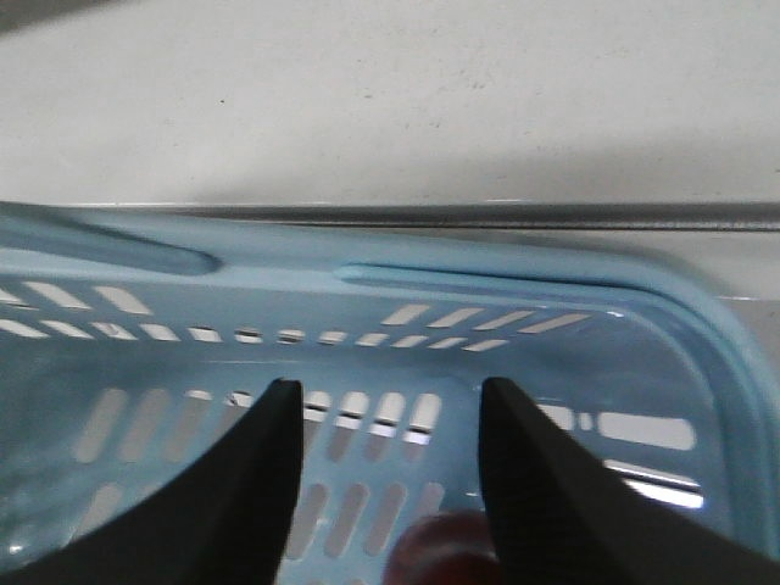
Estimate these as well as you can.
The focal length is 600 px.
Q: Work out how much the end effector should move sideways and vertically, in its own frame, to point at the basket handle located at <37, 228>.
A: 79 millimeters to the left / 32 millimeters up
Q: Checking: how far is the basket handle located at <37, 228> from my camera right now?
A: 137 millimeters
